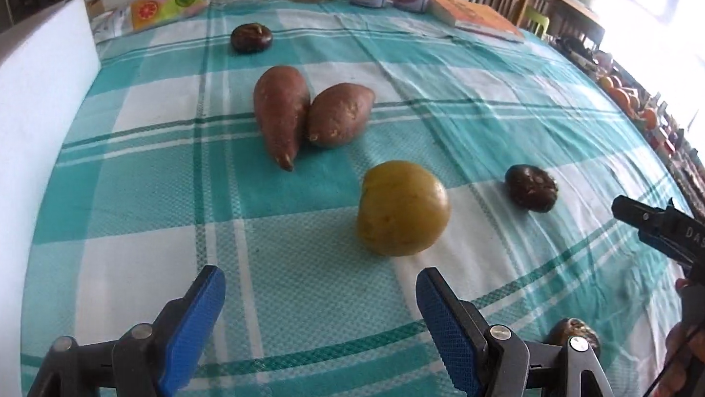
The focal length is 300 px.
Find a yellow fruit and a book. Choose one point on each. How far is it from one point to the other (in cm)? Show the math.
Yellow fruit: pixel (404, 205), depth ≈ 13.0 cm
Book: pixel (472, 17), depth ≈ 44.7 cm
Gap across the image ≈ 41.7 cm
Depth gap = 44.7 - 13.0 = 31.7 cm
Total distance = √(gap across the image² + depth gap²) = √(41.7² + 31.7²) = 52.4 cm
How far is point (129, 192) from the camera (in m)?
0.169
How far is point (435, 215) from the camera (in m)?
0.131
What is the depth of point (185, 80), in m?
0.255
